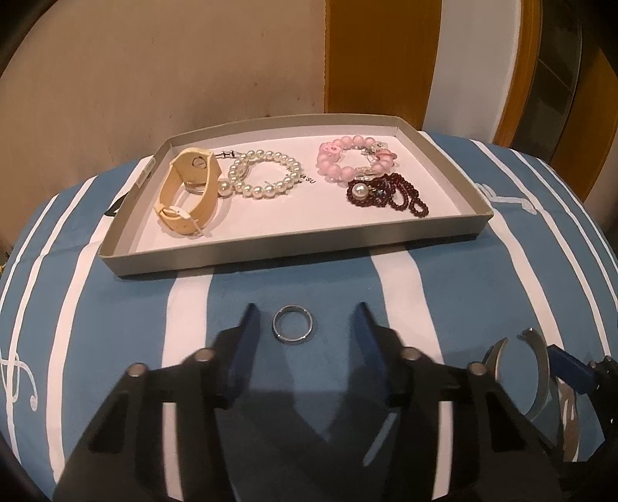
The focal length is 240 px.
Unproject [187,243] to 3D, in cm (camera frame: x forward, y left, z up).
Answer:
(16.0, 8.9, 0.6)

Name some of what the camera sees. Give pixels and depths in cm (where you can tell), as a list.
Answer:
- cream watch (189,189): 19.7 cm
- silver ring (294,323)
- white pearl bracelet (267,173)
- pink bead bracelet (351,158)
- dark red bead bracelet (390,192)
- grey cardboard tray (293,247): 13.9 cm

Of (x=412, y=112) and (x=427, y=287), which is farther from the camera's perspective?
(x=412, y=112)

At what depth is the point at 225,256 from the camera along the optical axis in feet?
0.449

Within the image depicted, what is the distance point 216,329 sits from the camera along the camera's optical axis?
0.398 feet

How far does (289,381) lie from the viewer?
0.106 metres

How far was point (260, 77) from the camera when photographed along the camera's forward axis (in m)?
0.254

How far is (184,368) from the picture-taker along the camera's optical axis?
0.068m

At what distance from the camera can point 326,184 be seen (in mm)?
201

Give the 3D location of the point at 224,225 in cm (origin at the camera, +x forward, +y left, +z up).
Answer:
(17.0, 6.2, 2.0)

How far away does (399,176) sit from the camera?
0.199m

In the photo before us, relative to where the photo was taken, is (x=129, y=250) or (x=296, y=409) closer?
(x=296, y=409)

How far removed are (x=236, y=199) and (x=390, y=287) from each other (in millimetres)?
138

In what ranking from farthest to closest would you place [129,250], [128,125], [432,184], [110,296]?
[128,125]
[432,184]
[129,250]
[110,296]

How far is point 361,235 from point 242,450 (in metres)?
0.136

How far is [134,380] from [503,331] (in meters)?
0.201

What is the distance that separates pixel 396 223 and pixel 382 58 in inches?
10.46

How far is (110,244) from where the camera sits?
0.133 metres
